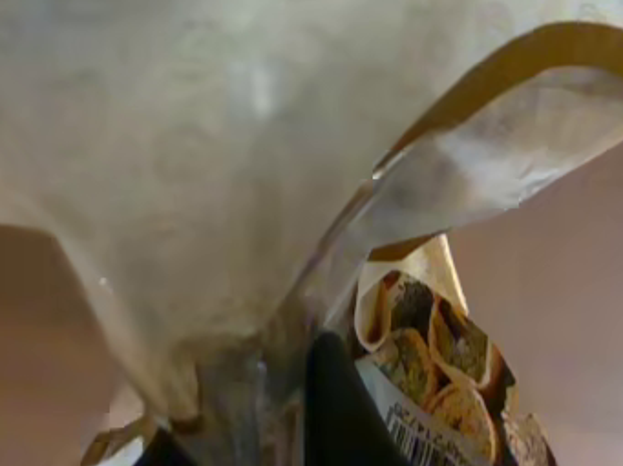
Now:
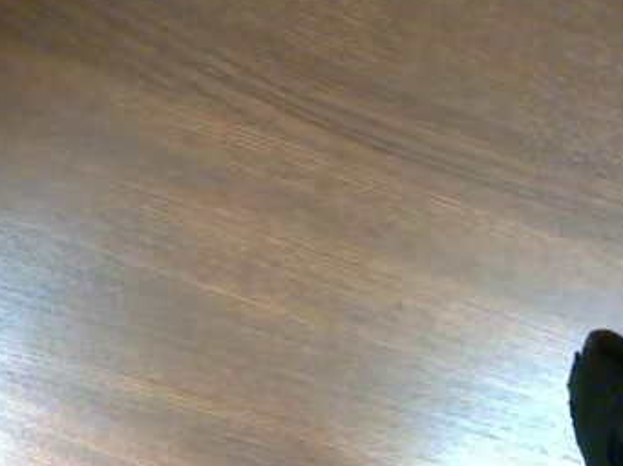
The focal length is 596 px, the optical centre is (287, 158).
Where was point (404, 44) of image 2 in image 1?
[550, 298]
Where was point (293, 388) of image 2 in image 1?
out of view
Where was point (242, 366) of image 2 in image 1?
out of view
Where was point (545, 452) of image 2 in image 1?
out of view
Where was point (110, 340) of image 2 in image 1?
out of view
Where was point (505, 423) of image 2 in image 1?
out of view
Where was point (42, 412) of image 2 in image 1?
out of view
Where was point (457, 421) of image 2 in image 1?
out of view
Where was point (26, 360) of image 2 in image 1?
out of view
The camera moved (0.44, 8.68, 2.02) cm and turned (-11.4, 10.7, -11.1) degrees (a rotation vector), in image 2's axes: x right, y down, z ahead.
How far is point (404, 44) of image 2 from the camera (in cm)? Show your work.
In image 1: (550, 298)
Lens distortion: small
Corrected for the turn = (550, 298) rotated by (11.4, -10.7, 11.1) degrees = (403, 206)
Disparity in y = 206 - 44 = 162 px
Pixels from centre = 206 - 158 = 48 px
Depth = (focal length × move down - pixels from centre × move ahead) / disparity = (596 × 8.68 - 48 × 2.02) / 162 = (5173.28 - 96.96) / 162 = 5076.32 / 162 = 31.3 cm
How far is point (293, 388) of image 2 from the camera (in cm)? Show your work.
In image 1: out of view, so can't triangulate
Depth by eye ≈ 35.1 cm
